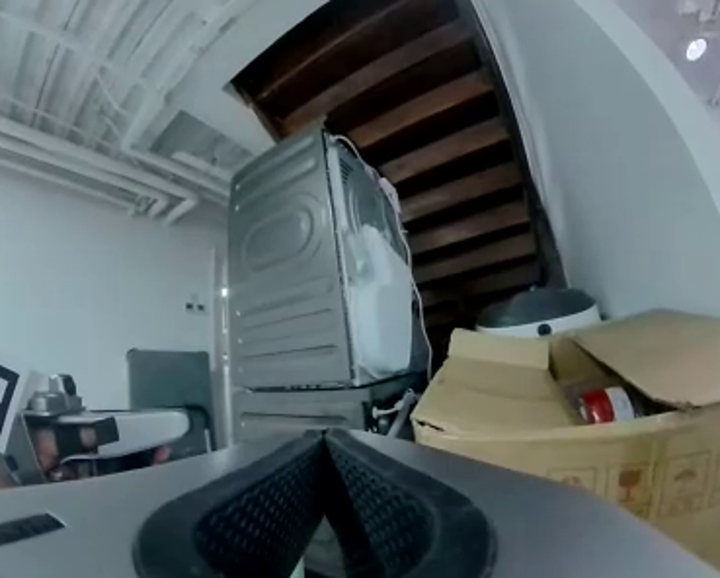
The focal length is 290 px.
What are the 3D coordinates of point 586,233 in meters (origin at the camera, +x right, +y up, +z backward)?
(1.072, 0.253, -1.206)

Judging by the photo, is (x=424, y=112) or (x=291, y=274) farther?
(x=424, y=112)

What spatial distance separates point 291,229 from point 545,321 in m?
0.966

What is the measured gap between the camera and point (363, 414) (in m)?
0.675

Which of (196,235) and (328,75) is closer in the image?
(328,75)

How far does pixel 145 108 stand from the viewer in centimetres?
117.8

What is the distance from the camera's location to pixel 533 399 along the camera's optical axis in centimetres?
49.5

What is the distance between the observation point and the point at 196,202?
6.466 feet

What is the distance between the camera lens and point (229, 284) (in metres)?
0.973

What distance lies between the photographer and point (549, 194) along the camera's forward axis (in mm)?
1720

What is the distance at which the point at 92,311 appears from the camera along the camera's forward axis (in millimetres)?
1516

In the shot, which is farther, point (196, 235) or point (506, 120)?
point (196, 235)

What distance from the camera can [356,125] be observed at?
1589mm

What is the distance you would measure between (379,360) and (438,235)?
4.699ft

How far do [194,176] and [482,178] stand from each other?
1.875 metres

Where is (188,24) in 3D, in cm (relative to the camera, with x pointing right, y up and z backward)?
(-85.2, 135.0, -103.3)

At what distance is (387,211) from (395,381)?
63.1 cm

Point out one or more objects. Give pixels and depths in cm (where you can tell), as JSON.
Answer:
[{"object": "box", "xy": [650, 444]}, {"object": "red can", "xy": [600, 403], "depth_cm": 47.0}]
